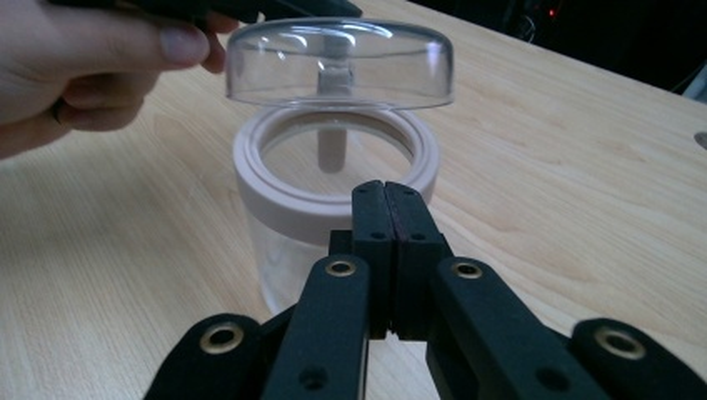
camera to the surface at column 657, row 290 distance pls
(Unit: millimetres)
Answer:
209 millimetres.
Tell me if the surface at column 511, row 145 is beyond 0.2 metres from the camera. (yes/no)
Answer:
Yes.
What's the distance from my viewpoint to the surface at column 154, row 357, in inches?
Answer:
6.6 inches.
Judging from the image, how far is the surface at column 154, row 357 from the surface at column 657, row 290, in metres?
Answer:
0.274 metres.
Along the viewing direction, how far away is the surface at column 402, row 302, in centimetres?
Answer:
7.9 centimetres.
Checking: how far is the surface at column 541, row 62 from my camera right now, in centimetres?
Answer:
44.4 centimetres.
